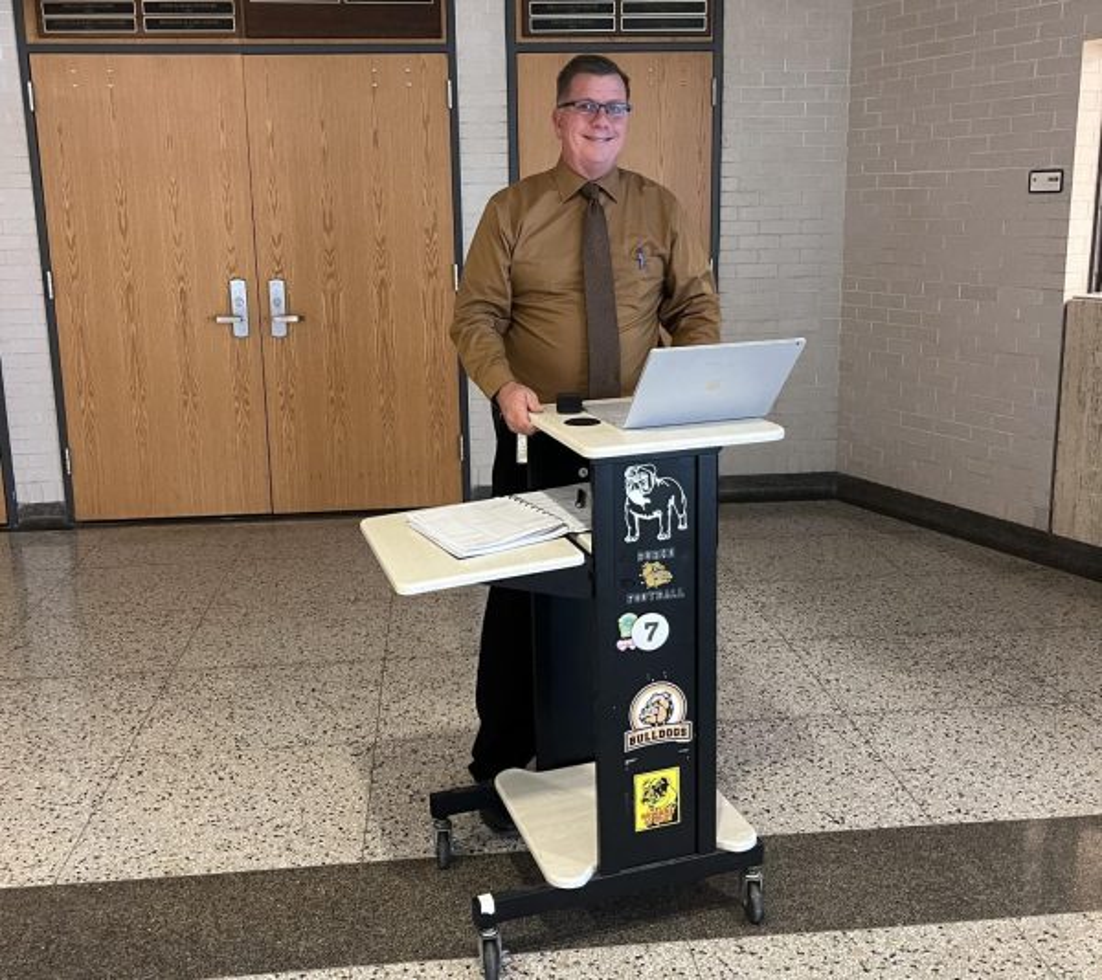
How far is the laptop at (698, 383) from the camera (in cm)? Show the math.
Endpoints: (617, 422), (805, 340)
Real size ~ 36.4 cm
Apparent size = sqrt((805 - 617)**2 + (422 - 340)**2) = 205 px
Focal length ~ 1160 px
Depth = focal length * real size / apparent size = 1160 * 36.4 / 205 = 206.0 cm
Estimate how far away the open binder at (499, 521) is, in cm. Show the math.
Endpoints: (410, 526), (591, 497)
Real size ~ 35.6 cm
Apparent size = sqrt((591 - 410)**2 + (526 - 497)**2) = 183 px
Depth = focal length * real size / apparent size = 1160 * 35.6 / 183 = 225.7 cm
